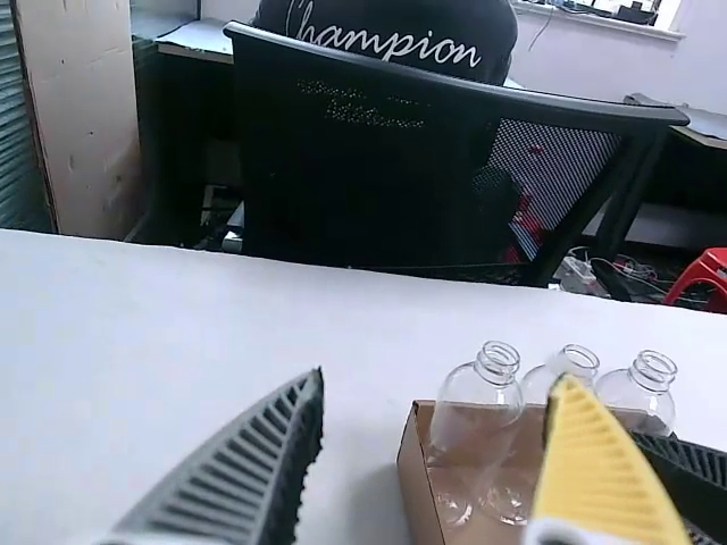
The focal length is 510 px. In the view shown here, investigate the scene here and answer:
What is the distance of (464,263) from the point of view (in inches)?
27.52

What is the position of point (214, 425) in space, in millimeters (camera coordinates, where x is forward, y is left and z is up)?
(318, 93, -95)

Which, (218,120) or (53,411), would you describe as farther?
(218,120)

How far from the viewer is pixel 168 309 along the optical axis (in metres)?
0.407

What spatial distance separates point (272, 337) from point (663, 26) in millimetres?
2231

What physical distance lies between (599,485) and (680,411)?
377 mm

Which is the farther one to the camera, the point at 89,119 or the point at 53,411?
the point at 89,119

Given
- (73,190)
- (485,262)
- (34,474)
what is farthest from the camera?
(73,190)

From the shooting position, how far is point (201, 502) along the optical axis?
82mm

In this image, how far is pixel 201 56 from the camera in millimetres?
1449

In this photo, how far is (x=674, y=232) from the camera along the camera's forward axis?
2.269 metres

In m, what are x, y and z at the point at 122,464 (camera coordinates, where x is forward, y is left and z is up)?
(0.284, 0.134, -0.106)

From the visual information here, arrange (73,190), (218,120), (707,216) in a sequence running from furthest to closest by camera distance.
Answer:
(707,216), (218,120), (73,190)

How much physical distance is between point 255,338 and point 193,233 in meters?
1.476

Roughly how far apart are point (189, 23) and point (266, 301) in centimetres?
166.2

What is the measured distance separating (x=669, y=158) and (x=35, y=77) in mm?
2073

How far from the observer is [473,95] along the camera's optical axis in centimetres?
47.4

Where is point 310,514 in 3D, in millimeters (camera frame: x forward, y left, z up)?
(278, 29, -131)

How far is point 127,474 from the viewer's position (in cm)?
28.0

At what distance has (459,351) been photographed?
41.7 centimetres

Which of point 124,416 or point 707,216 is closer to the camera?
point 124,416

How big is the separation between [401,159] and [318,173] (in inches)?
4.03

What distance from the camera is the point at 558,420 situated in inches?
4.15
